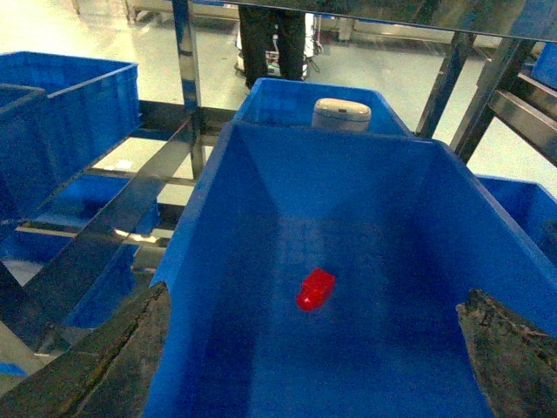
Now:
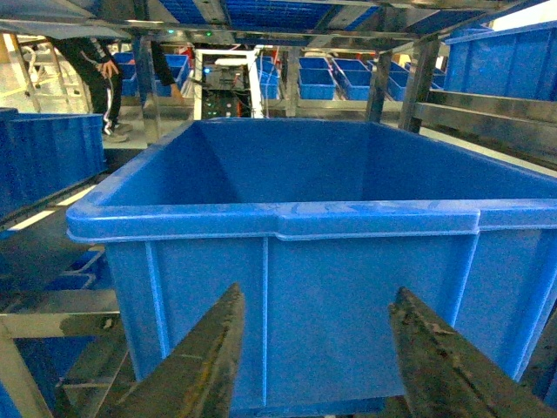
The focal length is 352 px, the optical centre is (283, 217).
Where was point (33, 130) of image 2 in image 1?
[66, 101]
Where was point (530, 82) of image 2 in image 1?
out of view
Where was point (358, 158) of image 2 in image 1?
[412, 181]
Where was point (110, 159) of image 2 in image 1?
[145, 113]
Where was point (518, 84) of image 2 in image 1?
out of view
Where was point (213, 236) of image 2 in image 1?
out of view
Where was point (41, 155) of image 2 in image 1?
[74, 129]
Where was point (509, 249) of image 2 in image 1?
out of view
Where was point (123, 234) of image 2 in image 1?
out of view
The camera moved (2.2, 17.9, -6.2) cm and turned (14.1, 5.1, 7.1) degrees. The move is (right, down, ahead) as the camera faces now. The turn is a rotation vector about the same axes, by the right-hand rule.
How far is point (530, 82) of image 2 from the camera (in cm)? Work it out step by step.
Same point in image 1: out of view, so can't triangulate
Depth ≈ 76.9 cm
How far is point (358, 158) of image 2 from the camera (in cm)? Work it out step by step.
Same point in image 1: (412, 181)
Lens distortion: small
Corrected for the turn = (412, 181) rotated by (-14.1, -5.1, -7.1) degrees = (378, 254)
Parallax in y = 254 - 158 = 96 px
Pixels from centre = 254 - 217 = 37 px
Depth = (focal length * move down - pixels from centre * move ahead) / parallax = (352 * 17.9 - 37 * (-6.2)) / 96 = (6300.8 - (-229.4)) / 96 = 6530.2 / 96 = 68.0 cm
